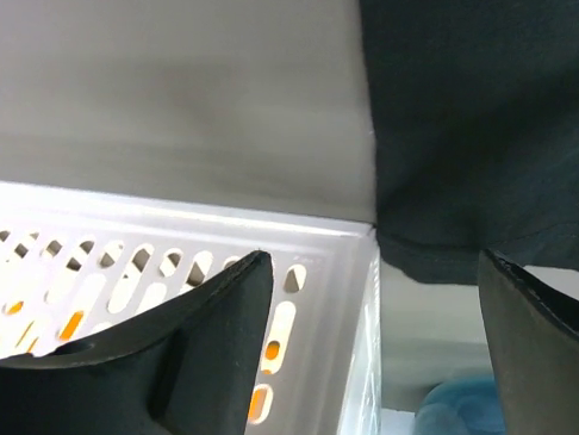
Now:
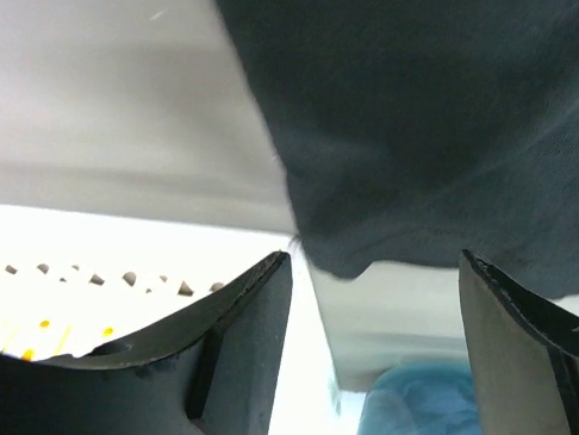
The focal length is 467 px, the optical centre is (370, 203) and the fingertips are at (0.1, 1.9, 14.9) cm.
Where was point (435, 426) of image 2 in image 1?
out of view
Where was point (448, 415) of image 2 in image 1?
[501, 434]
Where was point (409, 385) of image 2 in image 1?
[461, 400]
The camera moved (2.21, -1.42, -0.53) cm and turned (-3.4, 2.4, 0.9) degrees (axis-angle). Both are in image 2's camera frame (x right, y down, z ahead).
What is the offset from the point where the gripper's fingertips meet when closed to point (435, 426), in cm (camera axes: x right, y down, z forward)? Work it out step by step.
Same point in image 1: out of view, so can't triangulate
Depth by eye ≈ 31.4 cm
Right of the camera = (x - centre x) · depth / focal length = (435 - 370) · 31.4 / 467 = 4.4 cm
Down from the camera = (y - centre y) · depth / focal length = (426 - 203) · 31.4 / 467 = 15.0 cm
Offset = (right, down, depth) - fingertips = (4.4, 15.0, 31.4) - (0.1, 1.9, 14.9) = (4.3, 13.1, 16.5) cm
Is that point where the fingertips would close? no
